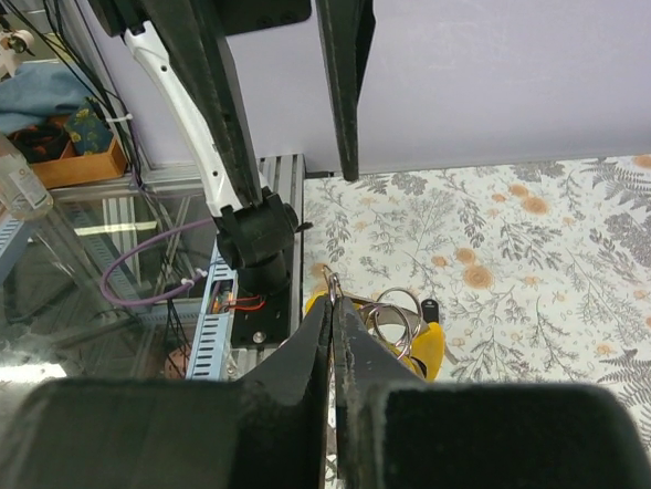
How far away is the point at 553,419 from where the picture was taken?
0.032 meters

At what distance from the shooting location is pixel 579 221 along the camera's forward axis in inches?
24.47

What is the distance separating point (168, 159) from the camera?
0.799 meters

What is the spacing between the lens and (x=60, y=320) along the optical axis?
0.575 meters

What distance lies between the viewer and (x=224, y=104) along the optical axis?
0.436 feet

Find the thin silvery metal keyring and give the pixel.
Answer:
(331, 281)

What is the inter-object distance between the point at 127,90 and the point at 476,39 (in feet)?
1.819

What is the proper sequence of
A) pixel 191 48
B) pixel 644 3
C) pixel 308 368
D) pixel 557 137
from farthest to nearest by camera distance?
pixel 557 137, pixel 644 3, pixel 191 48, pixel 308 368

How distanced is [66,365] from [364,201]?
46.3 centimetres

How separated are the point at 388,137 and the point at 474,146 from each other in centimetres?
16.2

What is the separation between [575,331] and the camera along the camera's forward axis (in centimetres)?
49.5

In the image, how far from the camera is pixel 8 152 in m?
0.662

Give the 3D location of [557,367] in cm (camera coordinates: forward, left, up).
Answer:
(46.6, -25.6, -13.6)

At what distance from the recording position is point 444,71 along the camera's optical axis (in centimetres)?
69.0

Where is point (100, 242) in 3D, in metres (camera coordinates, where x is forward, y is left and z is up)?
(0.679, 0.351, 0.003)

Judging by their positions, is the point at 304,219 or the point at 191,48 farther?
the point at 304,219

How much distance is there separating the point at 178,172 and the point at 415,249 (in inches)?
17.84

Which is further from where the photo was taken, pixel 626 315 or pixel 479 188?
pixel 479 188
